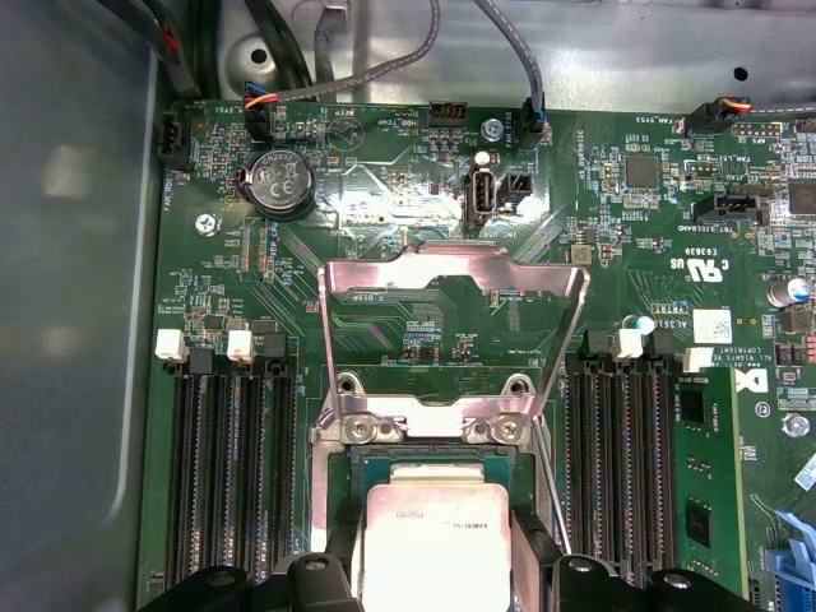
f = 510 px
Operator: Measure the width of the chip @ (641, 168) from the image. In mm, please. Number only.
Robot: 11
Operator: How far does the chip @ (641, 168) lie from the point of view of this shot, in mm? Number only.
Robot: 174
